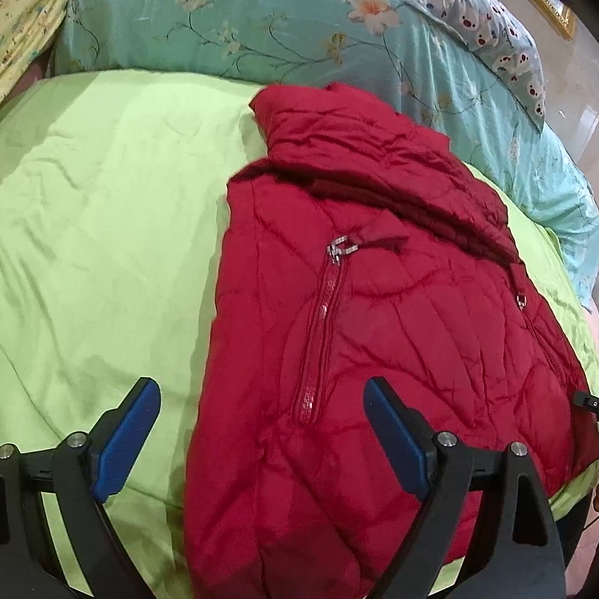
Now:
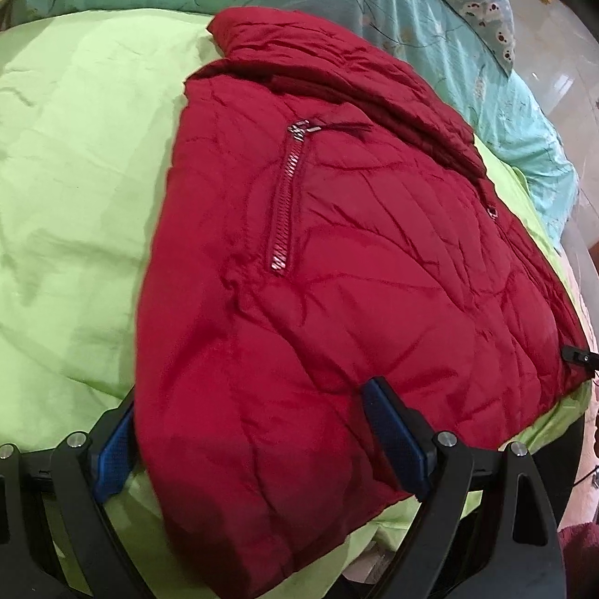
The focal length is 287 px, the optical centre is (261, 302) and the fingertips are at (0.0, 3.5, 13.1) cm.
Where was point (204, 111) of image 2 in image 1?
[246, 243]
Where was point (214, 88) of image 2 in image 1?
[256, 202]
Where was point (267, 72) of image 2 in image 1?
[308, 175]
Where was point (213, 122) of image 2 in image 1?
[254, 263]
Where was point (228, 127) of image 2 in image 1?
[268, 267]
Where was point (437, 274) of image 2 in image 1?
[451, 400]
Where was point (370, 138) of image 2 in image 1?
[405, 249]
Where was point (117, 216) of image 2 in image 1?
[165, 347]
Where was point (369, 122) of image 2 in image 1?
[404, 232]
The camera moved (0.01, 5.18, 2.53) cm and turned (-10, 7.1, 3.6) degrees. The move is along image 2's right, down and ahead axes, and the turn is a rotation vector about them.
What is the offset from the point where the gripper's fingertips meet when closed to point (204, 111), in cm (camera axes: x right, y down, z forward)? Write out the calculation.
In image 1: (246, 243)
Lens distortion: too large to triangulate
Depth by eye ≈ 15.1 cm
Right of the camera ≈ -3.6 cm
Down from the camera ≈ -12.3 cm
Offset = (right, down, depth) - fingertips = (-3.6, -12.3, 15.1) - (0.0, 3.5, 13.1) = (-3.6, -15.8, 2.0) cm
If I closed now, would that point be between the fingertips? no
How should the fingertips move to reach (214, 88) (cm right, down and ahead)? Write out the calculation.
In image 1: (256, 202)
Lens distortion: too large to triangulate
Depth by eye ≈ 18.2 cm
Right of the camera ≈ -3.8 cm
Down from the camera ≈ -17.3 cm
Offset = (right, down, depth) - fingertips = (-3.8, -17.3, 18.2) - (0.0, 3.5, 13.1) = (-3.8, -20.8, 5.1) cm
If I closed now, would that point be between the fingertips? no
